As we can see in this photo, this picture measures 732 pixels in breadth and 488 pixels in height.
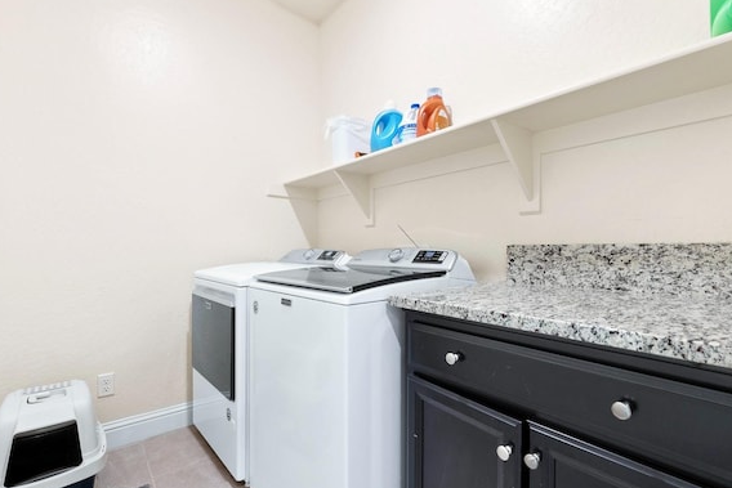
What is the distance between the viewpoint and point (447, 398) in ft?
3.13

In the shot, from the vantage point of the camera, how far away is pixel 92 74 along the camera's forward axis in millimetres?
1852

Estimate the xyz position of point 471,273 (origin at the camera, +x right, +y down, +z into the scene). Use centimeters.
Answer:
(42, 12, 146)

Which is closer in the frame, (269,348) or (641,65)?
(641,65)

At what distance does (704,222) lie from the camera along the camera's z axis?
3.35 ft

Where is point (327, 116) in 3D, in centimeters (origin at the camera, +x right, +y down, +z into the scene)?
(-26, -89, 260)

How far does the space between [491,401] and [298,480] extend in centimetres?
73

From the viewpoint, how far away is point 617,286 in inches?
43.7

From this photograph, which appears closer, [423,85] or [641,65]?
[641,65]

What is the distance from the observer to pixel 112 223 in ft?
6.19

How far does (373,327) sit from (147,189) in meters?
1.58

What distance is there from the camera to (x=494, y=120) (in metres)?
1.24

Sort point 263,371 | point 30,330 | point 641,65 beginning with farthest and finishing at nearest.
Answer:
point 30,330 > point 263,371 > point 641,65

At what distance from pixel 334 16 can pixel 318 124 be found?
0.70 m

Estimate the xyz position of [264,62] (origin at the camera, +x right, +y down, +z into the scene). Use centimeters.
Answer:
(-65, -117, 242)

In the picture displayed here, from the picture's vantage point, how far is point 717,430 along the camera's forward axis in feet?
1.79

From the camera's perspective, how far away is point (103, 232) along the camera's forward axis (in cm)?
186

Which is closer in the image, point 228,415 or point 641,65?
point 641,65

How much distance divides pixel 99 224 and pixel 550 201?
2073 millimetres

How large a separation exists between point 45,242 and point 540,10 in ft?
7.63

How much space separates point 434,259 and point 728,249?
0.85 m

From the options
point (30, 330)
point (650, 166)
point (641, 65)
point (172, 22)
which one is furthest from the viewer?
point (172, 22)

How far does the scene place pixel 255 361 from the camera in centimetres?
144
